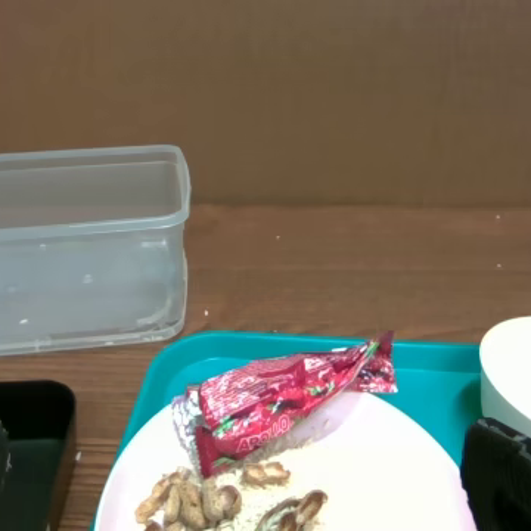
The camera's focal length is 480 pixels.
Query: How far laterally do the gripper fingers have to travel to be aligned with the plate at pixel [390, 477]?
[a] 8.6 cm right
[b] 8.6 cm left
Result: a
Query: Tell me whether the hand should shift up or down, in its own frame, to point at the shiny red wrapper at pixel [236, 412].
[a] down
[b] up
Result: a
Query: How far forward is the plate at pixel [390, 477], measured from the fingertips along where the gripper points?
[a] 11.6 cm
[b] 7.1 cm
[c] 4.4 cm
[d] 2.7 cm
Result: a
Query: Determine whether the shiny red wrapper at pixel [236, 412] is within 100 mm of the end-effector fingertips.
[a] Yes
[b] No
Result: b
